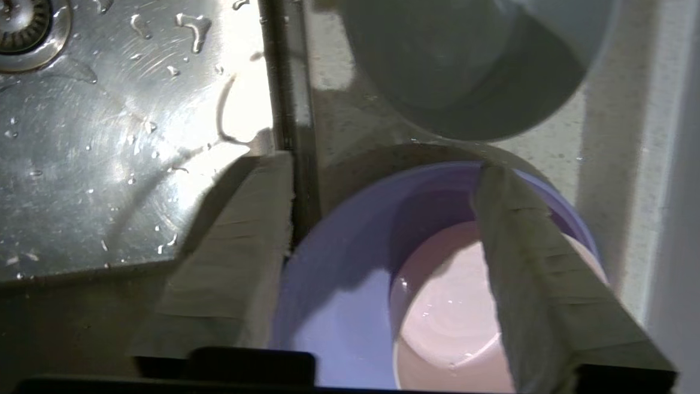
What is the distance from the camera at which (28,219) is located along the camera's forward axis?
38.4 cm

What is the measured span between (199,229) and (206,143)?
0.300 ft

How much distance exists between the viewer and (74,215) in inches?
15.30

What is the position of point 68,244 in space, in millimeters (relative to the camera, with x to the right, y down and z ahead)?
(-290, 49, 393)

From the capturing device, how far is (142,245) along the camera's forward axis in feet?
1.32

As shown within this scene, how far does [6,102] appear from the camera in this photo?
36.5 centimetres

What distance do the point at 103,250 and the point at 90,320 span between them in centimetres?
7.6

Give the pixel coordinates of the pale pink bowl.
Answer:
(448, 312)

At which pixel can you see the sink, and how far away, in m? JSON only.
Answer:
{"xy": [113, 155], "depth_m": 0.385}

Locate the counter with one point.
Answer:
(609, 127)

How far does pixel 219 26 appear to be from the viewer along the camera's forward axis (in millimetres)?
373

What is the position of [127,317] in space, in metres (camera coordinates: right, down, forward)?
(-0.235, 0.128, 0.404)

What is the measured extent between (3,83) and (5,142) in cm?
5.6

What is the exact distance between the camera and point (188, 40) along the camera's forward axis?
1.224ft

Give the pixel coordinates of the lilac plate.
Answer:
(335, 264)

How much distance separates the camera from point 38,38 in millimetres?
358

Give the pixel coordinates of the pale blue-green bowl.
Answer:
[472, 49]

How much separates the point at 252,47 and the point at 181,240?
0.21 metres

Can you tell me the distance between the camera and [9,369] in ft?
1.31
